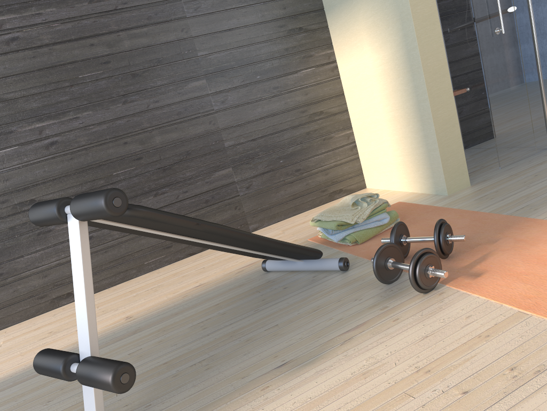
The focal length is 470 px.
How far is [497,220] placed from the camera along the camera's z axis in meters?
2.35

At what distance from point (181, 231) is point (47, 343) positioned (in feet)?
4.17

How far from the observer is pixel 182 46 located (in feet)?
10.2

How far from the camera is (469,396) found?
1229 millimetres

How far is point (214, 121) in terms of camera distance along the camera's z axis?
10.6ft

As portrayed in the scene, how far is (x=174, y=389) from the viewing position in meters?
1.66

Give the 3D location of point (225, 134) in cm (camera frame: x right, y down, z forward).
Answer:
(-33, -49, 328)

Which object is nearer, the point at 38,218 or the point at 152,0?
the point at 38,218

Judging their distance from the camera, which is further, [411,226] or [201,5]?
[201,5]

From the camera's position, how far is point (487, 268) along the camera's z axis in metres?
1.89

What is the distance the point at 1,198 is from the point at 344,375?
2.30m

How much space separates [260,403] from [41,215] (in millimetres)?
895

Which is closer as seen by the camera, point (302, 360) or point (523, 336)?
point (523, 336)

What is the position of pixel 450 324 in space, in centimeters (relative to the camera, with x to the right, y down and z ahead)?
(59, 40, 158)

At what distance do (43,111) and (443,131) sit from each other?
2425 millimetres

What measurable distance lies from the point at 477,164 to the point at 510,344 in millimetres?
2436

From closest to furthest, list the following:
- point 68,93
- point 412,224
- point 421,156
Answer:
point 412,224, point 68,93, point 421,156

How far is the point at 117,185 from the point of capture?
303cm

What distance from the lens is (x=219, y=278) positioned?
266 cm

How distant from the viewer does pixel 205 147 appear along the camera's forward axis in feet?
10.6

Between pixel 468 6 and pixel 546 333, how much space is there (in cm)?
300

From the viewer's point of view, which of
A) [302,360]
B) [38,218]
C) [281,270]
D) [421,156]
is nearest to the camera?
[38,218]

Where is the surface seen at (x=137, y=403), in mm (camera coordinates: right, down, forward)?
(-468, 682, 1632)
